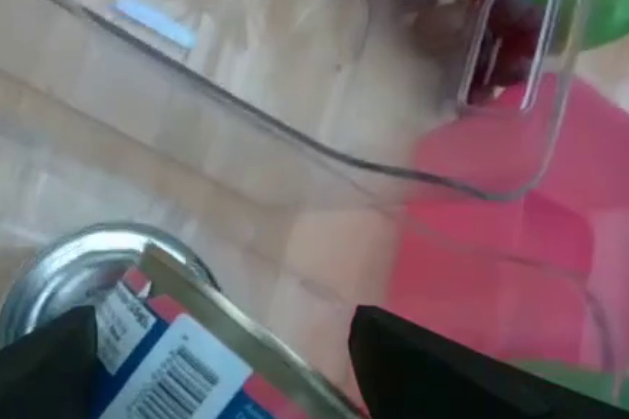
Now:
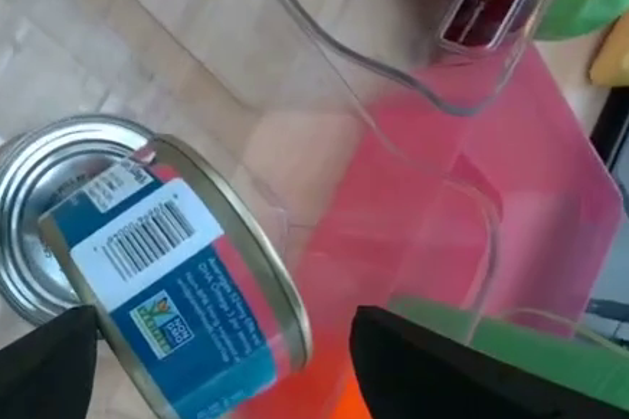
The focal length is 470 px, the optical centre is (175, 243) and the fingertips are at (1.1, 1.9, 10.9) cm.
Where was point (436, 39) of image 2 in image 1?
[460, 104]
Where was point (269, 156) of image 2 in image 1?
[314, 253]
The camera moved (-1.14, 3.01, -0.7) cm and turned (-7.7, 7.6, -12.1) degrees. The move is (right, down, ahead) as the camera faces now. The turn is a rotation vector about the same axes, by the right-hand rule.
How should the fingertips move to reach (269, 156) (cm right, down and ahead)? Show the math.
Same point in image 1: (314, 253)
Lens distortion: small
Without the rotation = (314, 253) rotated by (7.7, -7.6, 12.1) degrees = (251, 212)
Shift in y = 212 - 156 = 56 px
Pixels from centre = 212 - 243 = -31 px
Depth = (focal length * move down - pixels from centre * move ahead) / shift = (470 * 3.01 - (-31) * (-0.7)) / 56 = (1414.7 - 21.7) / 56 = 1393 / 56 = 24.9 cm
Right of the camera = (x - centre x) * depth / focal length = (269 - 175) * 24.9 / 470 = 5.0 cm
Down from the camera = (y - centre y) * depth / focal length = (156 - 243) * 24.9 / 470 = -4.6 cm
Offset = (right, down, depth) - fingertips = (5.0, -4.6, 24.9) - (1.1, 1.9, 10.9) = (3.9, -6.5, 14.0) cm
Would closing now pinch that exact spot? no
